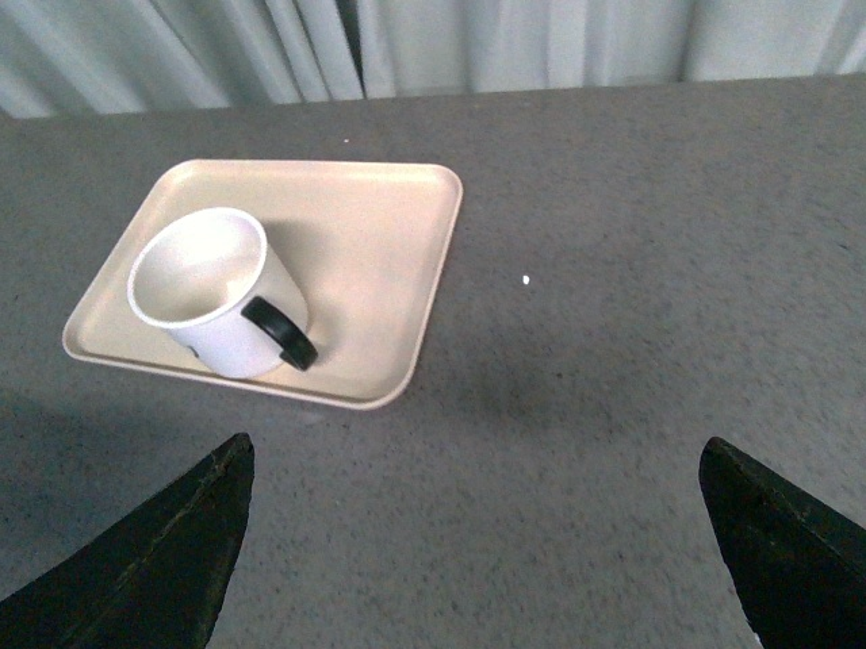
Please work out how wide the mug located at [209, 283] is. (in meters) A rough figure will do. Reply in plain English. The real width of the mug located at [209, 283] is roughly 0.08 meters.
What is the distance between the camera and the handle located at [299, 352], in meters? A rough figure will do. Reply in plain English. The handle located at [299, 352] has a depth from the camera of 0.34 meters.
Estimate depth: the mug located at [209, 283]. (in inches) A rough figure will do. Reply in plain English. Seen from the camera, the mug located at [209, 283] lies at a depth of 15 inches.
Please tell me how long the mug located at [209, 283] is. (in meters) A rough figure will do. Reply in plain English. Taking its longest dimension, the mug located at [209, 283] measures about 0.12 meters.
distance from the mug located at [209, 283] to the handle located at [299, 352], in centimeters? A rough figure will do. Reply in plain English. The handle located at [299, 352] lies at a distance from the mug located at [209, 283] of about 10 centimeters.
